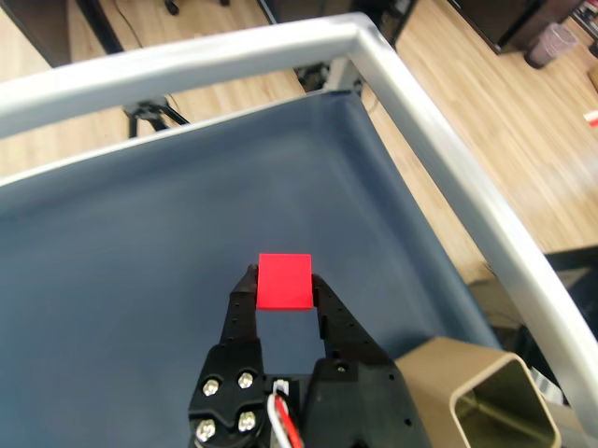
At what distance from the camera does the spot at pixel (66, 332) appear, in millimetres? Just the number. 217
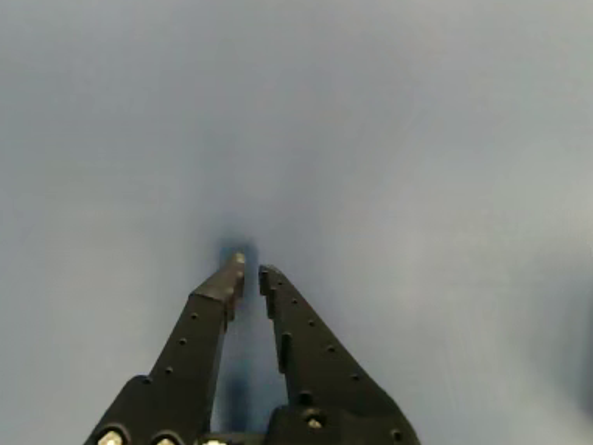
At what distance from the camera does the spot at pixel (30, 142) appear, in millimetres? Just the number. 138
